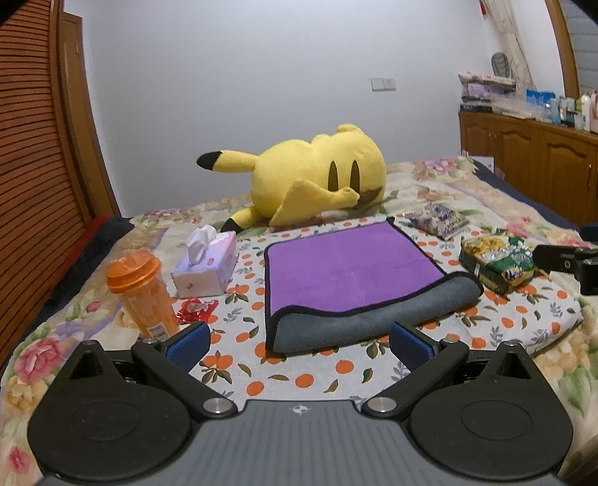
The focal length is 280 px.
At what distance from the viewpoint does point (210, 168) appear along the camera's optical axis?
69.7 cm

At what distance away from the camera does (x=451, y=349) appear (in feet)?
0.282

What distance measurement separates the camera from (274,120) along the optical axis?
157.3 cm

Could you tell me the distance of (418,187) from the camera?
2.805 feet

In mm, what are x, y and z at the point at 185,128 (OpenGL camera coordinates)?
(-745, 836, -1523)

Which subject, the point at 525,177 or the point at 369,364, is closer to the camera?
the point at 369,364

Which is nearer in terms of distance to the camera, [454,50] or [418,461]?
[418,461]

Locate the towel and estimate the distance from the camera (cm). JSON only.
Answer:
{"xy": [355, 280], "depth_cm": 44.0}

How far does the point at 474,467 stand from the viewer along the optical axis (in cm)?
3.4

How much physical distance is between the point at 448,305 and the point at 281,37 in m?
1.766

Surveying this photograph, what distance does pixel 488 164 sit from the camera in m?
1.418

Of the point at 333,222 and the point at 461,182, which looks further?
the point at 461,182

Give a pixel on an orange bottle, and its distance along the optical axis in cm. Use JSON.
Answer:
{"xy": [140, 292], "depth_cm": 30.1}

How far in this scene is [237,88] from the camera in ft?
4.757

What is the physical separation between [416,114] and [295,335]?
1852mm

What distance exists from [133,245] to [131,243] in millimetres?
26

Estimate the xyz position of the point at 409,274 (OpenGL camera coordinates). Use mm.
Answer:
(176, -25, -430)

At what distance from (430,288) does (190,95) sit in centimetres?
174.5

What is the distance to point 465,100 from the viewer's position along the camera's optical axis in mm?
1501
